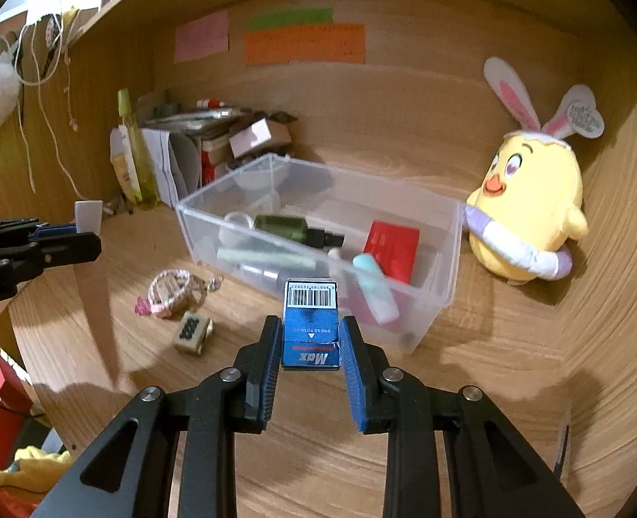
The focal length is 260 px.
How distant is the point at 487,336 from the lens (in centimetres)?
21.0

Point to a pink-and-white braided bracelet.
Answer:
[168,285]

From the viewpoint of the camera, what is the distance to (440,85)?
10.88 inches

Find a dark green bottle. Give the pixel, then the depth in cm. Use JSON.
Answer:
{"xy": [289, 228], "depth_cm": 26.9}

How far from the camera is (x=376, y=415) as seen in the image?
0.215 ft

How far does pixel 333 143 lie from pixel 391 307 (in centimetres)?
30.6

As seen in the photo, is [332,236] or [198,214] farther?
[332,236]

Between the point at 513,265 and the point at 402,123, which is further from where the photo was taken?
the point at 402,123

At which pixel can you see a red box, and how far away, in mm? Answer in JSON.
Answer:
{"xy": [392, 241], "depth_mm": 276}

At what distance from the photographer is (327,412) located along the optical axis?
6.53 inches

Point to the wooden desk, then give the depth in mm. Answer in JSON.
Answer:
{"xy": [505, 386], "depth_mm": 168}

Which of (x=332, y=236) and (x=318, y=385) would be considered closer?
(x=318, y=385)

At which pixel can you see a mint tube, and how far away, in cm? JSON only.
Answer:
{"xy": [266, 257], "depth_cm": 21.5}

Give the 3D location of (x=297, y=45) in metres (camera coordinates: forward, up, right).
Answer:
(0.307, 0.326, -0.027)

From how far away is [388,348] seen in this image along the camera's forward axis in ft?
0.683

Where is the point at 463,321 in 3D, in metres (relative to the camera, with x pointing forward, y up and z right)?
(0.227, -0.061, 0.142)

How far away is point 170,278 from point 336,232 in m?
0.206

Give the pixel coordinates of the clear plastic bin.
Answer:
[436,249]

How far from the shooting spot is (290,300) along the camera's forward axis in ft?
0.437

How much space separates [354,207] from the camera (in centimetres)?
32.7

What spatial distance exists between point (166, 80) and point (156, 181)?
0.264 metres

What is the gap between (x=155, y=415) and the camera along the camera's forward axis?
0.054 meters

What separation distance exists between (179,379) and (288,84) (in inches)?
16.56
